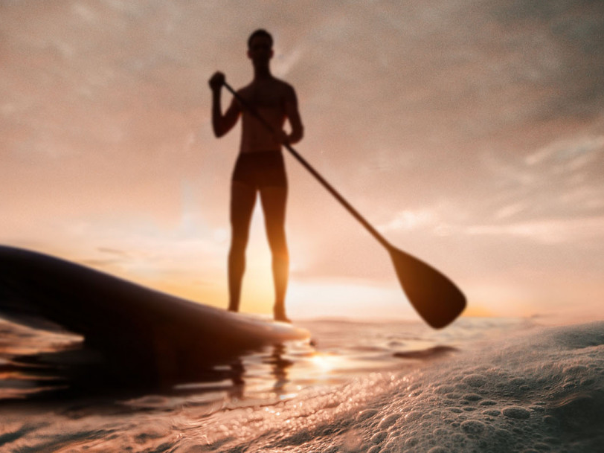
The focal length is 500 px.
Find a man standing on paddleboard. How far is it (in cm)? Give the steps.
Position in the image: (259, 162)
Endpoints: (259, 29), (278, 320)
Apparent size = √((278 - 259)² + (320 - 29)²) = 292 px
Real size ≈ 192.8 cm
Distance = focal length × real size / apparent size = 500 × 192.8 / 292 = 330.1 cm
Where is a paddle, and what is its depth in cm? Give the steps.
Position in the image: (405, 265)
Endpoints: (224, 82), (456, 317)
Apparent size = √((456 - 224)² + (317 - 82)²) = 330 px
Real size ≈ 182.6 cm
Distance = focal length × real size / apparent size = 500 × 182.6 / 330 = 276.7 cm
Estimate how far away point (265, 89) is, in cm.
342.5
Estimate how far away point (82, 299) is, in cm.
215.0
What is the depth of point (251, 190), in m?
3.29
